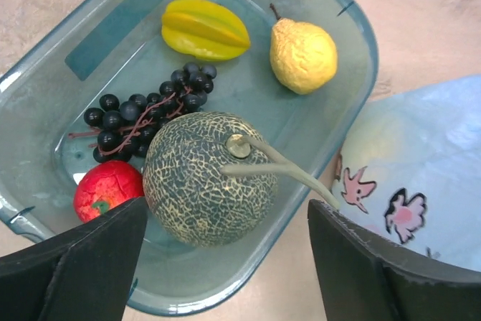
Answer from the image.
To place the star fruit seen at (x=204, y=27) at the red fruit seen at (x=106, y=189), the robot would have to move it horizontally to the left in the image.
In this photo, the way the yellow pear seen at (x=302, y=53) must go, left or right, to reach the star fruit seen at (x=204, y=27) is left.
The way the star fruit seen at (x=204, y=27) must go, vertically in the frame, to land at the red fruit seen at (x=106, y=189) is down.
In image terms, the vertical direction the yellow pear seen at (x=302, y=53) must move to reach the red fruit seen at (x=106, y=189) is down.
